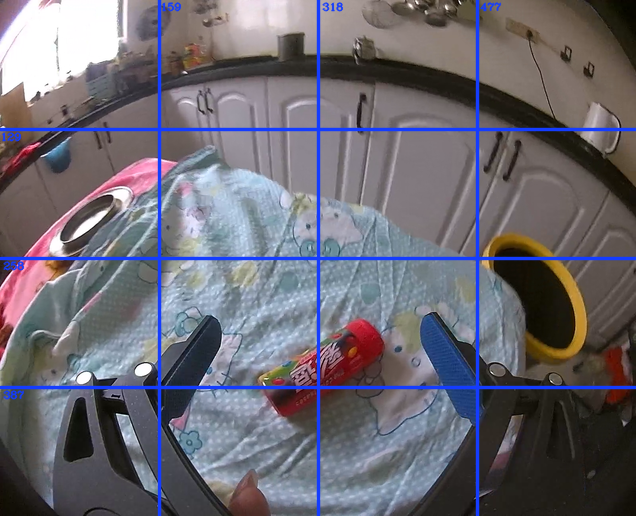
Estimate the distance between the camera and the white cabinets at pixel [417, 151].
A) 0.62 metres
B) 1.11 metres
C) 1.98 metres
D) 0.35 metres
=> A)
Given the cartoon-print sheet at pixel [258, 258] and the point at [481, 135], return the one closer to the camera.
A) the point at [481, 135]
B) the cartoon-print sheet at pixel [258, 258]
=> B)
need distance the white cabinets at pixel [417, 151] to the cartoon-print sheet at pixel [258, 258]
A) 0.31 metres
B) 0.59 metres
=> B)
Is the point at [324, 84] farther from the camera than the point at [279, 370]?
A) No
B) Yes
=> B)
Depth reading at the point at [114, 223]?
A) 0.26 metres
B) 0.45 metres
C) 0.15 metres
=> A)
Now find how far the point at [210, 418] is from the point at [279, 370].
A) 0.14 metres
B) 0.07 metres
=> B)
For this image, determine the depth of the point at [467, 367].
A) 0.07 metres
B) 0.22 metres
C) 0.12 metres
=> A)
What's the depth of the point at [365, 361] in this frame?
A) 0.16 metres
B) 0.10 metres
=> A)
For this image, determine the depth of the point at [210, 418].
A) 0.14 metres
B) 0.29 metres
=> A)
